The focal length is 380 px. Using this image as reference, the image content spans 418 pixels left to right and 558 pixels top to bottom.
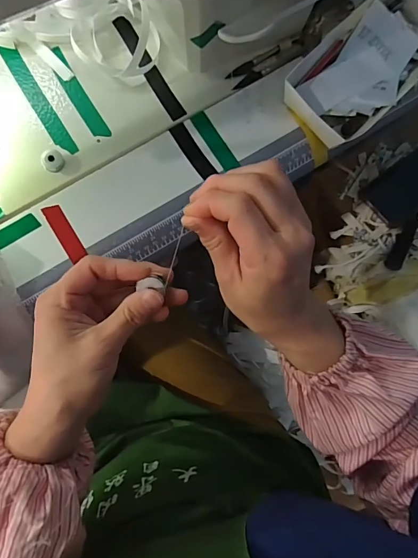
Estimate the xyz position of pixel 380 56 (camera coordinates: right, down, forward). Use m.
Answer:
(0.185, -0.241, 0.434)

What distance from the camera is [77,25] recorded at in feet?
1.30

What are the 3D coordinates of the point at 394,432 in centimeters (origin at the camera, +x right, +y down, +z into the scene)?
(14.3, 12.0, 30.4)

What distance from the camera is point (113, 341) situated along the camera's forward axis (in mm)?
244

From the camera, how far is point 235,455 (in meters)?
0.42

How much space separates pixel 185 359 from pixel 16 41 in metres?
0.43

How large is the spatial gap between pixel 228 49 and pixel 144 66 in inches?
3.64

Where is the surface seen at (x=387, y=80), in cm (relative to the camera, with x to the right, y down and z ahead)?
(18.9, -21.1, 42.8)

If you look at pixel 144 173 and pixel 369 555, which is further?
pixel 144 173

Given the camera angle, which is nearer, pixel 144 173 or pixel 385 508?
pixel 385 508

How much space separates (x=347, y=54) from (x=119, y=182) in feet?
0.93

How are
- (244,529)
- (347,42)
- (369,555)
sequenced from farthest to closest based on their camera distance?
(347,42) > (244,529) > (369,555)

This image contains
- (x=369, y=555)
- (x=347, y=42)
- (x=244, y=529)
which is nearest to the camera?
(x=369, y=555)

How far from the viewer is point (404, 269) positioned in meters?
0.60

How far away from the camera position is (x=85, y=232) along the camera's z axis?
37.5 centimetres

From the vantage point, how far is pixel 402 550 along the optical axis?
233mm

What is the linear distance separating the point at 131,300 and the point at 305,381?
151mm

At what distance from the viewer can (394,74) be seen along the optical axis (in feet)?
1.42

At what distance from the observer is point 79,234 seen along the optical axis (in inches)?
14.69

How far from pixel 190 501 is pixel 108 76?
0.43 meters

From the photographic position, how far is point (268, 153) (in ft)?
1.36

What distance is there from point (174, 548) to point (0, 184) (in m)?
0.36

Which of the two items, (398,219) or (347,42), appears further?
(398,219)
